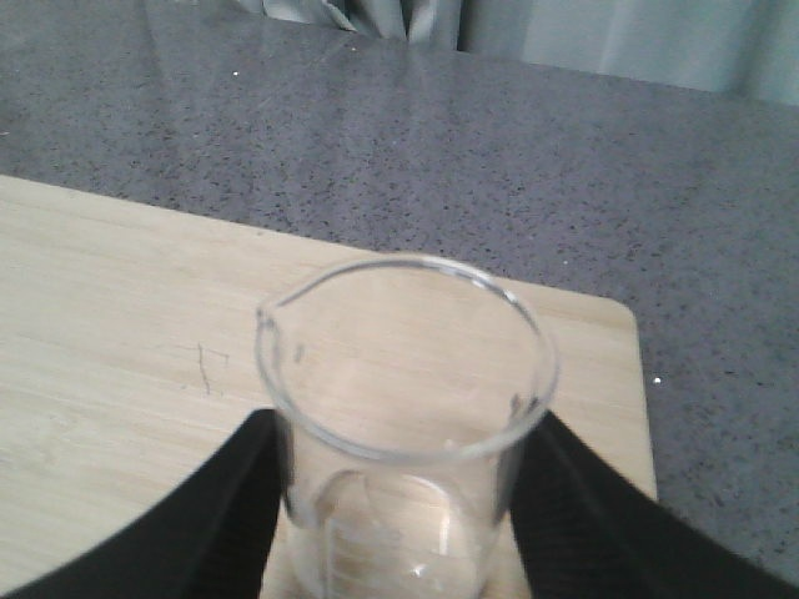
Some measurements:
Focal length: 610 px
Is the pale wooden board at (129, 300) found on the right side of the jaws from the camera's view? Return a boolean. false
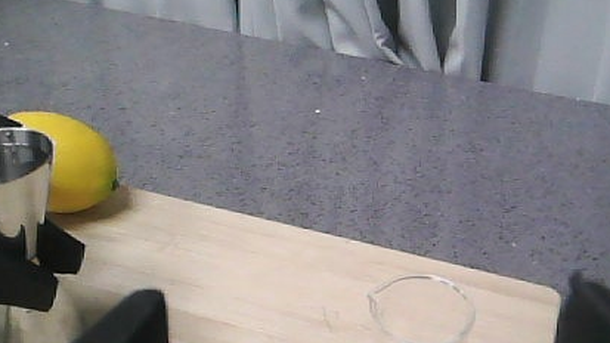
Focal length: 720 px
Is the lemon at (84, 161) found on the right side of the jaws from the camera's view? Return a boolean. false
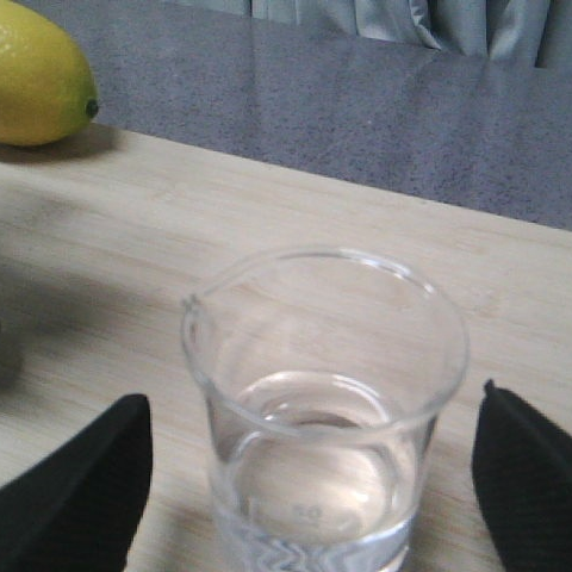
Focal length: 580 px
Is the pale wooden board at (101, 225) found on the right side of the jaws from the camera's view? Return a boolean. false
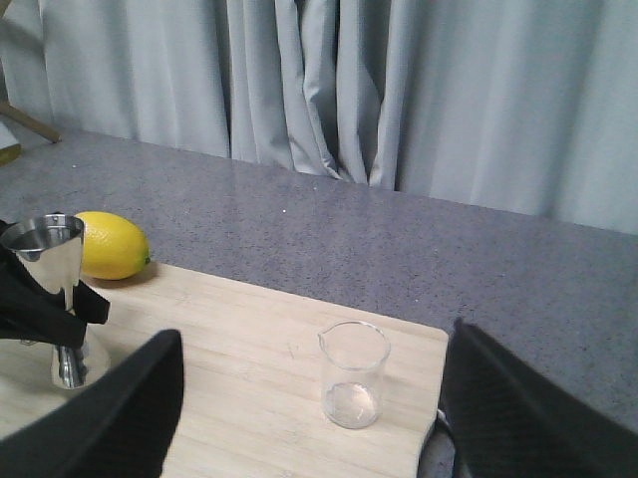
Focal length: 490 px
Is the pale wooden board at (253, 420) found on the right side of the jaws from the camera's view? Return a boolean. false
